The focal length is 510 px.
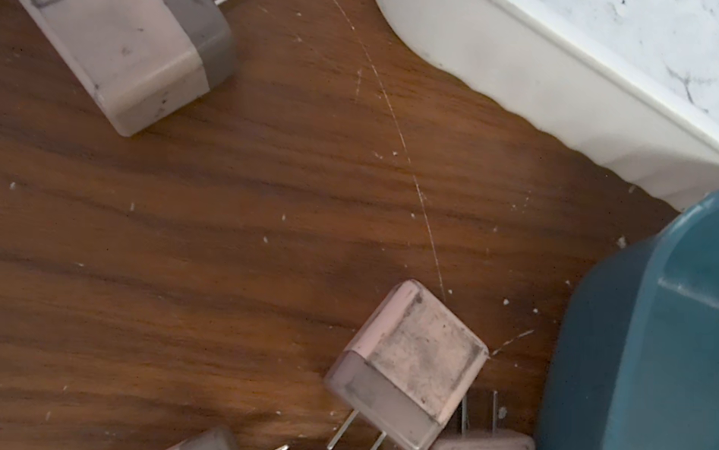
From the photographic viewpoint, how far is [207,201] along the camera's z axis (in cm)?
19.1

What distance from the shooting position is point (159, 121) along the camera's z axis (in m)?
0.193

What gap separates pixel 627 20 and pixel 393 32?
11.1 centimetres

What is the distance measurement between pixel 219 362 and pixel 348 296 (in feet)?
0.165

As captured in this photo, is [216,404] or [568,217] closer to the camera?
[216,404]

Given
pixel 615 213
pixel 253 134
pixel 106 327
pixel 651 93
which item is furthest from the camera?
pixel 615 213

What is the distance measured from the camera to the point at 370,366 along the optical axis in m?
0.164

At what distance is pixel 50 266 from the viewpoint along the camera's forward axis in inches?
7.04

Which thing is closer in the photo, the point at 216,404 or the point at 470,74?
the point at 216,404

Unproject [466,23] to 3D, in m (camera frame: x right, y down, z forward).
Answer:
(0.035, -0.058, 0.173)

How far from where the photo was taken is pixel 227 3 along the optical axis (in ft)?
0.671

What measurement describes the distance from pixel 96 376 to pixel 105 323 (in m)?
0.016

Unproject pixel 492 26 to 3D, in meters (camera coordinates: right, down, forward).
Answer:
(0.042, -0.056, 0.167)

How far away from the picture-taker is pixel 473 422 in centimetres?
19.3

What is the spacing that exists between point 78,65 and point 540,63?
0.136 m

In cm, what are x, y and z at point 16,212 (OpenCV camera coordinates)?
(-10.5, -0.1, 18.0)

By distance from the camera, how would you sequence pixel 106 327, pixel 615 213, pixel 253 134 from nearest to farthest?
pixel 106 327 < pixel 253 134 < pixel 615 213

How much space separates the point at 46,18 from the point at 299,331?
0.109m

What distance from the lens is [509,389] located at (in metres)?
0.199

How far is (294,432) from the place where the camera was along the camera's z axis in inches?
7.15

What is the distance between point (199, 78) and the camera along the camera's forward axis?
0.592ft

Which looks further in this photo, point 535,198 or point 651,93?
point 535,198

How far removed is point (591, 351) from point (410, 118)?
0.355 ft
